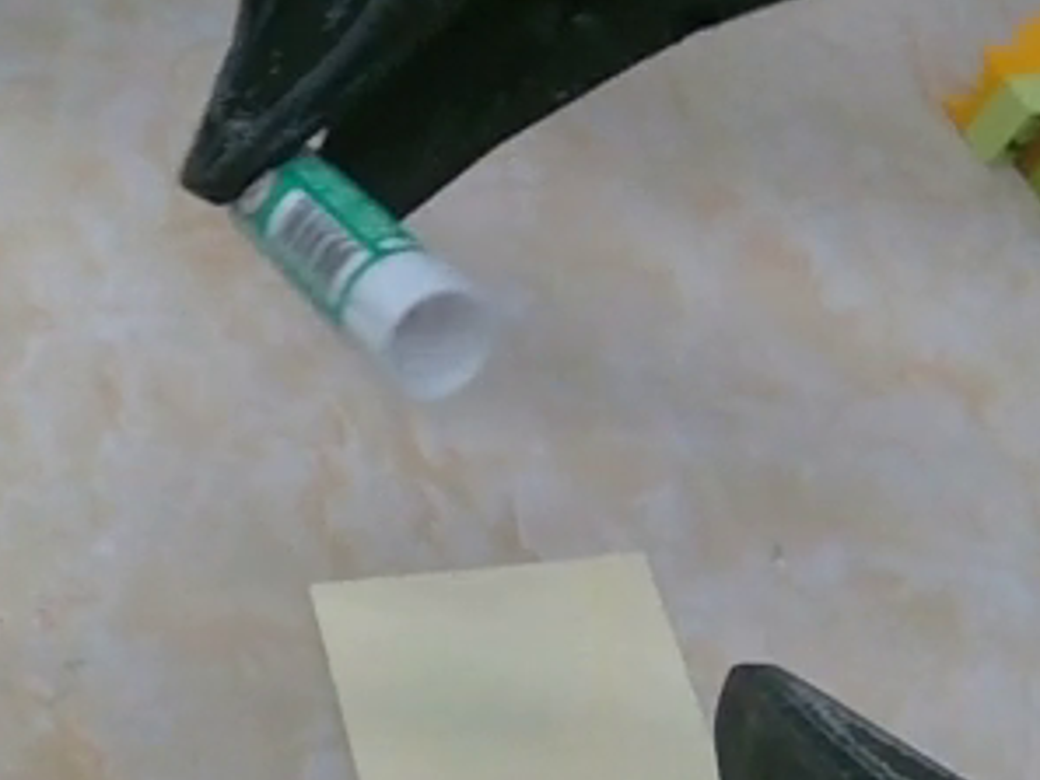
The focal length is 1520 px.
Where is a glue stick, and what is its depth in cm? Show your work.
Position in the image: (383, 285)
Edge pixels: (331, 316), (407, 235)
Size in pixels = sqrt((407 - 331)**2 + (316 - 235)**2) = 111 px
Actual size ~ 1.7 cm
Depth = focal length * actual size / size in pixels = 1520 * 1.7 / 111 = 23.3 cm
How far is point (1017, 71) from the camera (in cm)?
63.3
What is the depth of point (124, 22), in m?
0.533
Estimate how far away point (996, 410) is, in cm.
56.0
